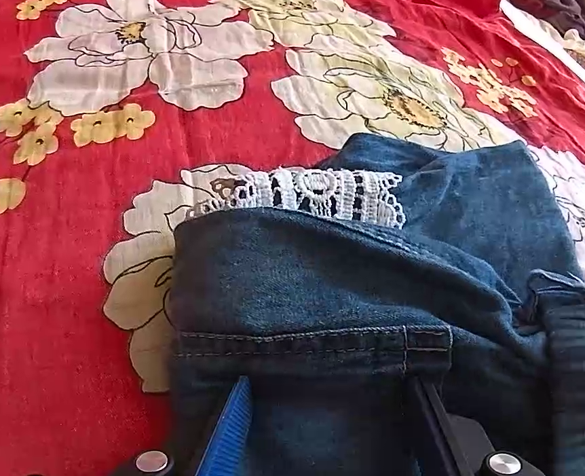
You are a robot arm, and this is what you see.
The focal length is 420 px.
* **the surface at 537,191 depth estimate (m):** 0.18
* **point-to-point distance the surface at 35,79–the surface at 537,191 (m):** 0.29
* **viewer distance to the surface at 393,444 (m):** 0.10
* **farther target (the surface at 35,79, the surface at 7,174):** surface at 35,79
* **est. distance the surface at 240,97 to the surface at 393,444 (m):** 0.19
* **distance camera to the surface at 292,185 (m):** 0.14
* **real distance the surface at 7,174 to the surface at 64,111 (m):** 0.05
* **the surface at 240,97 z distance from camera (m):** 0.22
